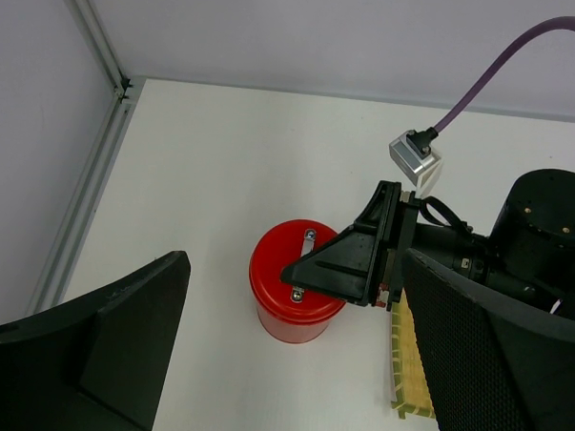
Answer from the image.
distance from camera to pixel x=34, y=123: 21 in
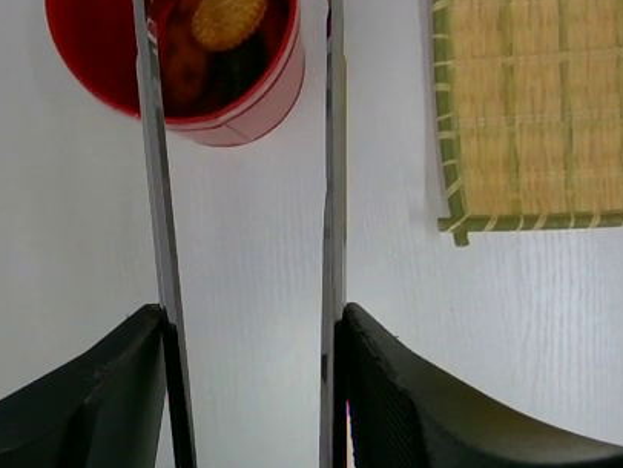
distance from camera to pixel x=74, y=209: 16 in
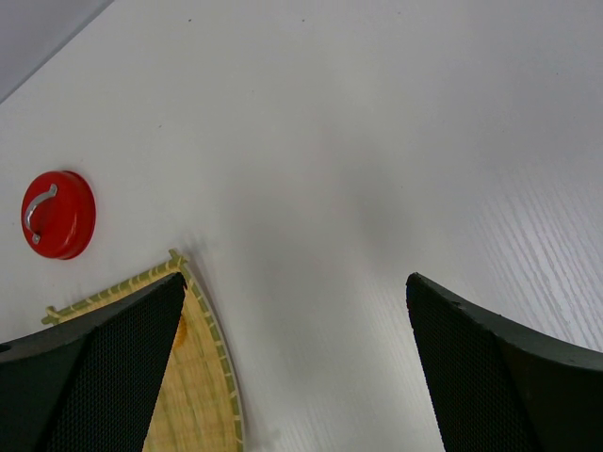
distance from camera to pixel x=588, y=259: 10 in
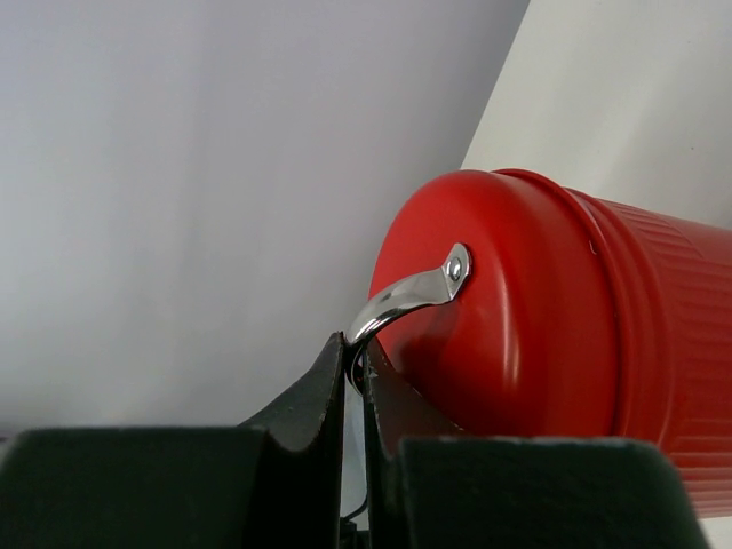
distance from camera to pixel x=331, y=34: 17 in
